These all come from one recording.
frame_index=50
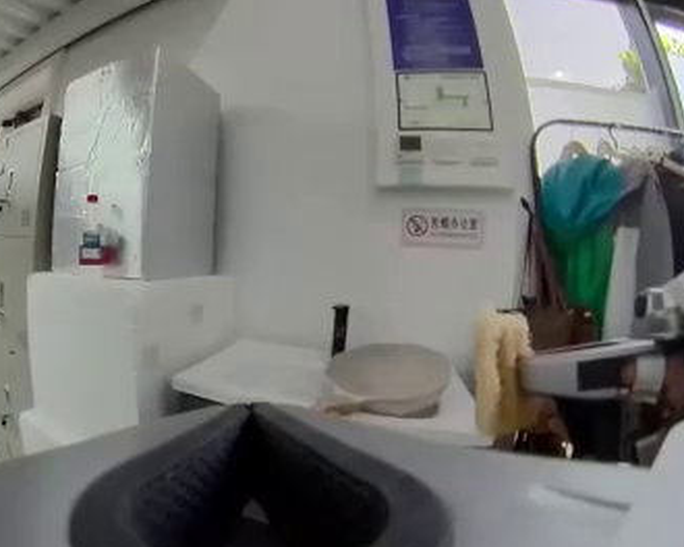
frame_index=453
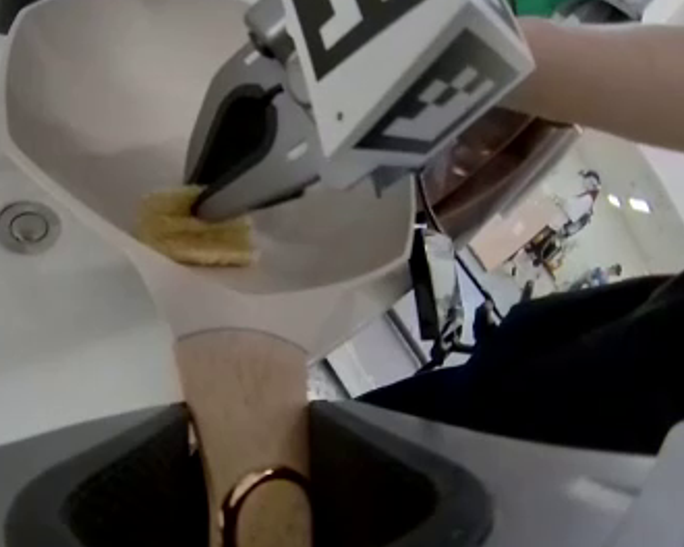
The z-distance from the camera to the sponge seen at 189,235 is eighteen centimetres.
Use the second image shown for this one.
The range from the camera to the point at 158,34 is twenty centimetres.
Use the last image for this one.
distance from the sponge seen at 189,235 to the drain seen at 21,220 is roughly twenty centimetres
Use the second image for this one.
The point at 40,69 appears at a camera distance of eleven centimetres.
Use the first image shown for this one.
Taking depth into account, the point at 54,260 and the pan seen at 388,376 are one hundred nine centimetres apart.
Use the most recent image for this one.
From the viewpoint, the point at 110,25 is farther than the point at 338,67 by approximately seven centimetres.
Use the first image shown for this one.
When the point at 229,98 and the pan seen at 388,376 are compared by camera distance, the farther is the point at 229,98.
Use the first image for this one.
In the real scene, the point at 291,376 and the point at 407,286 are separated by forty-five centimetres, point to point.
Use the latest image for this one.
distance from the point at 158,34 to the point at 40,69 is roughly thirteen centimetres
